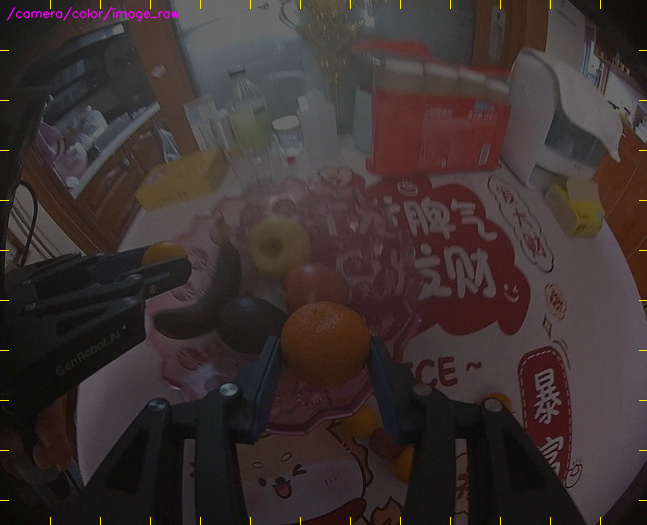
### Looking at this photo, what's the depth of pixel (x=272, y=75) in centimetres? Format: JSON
{"answer_cm": 37.3}

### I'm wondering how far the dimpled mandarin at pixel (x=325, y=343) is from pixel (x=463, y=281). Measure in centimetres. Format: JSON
{"answer_cm": 24.2}

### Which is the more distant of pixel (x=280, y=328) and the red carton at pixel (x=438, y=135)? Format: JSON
{"answer": "red carton at pixel (x=438, y=135)"}

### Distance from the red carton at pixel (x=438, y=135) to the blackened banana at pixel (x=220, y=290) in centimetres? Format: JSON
{"answer_cm": 37.3}

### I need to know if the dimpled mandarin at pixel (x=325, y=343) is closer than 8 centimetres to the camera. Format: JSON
{"answer": false}

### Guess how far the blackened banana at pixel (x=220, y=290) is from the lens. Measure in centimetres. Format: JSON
{"answer_cm": 24.2}

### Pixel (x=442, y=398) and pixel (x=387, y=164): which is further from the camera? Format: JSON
{"answer": "pixel (x=387, y=164)"}

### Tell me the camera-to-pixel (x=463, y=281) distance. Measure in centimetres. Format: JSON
{"answer_cm": 27.3}

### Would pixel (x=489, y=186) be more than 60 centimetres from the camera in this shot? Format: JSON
{"answer": false}

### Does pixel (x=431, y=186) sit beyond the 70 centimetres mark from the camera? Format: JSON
{"answer": false}

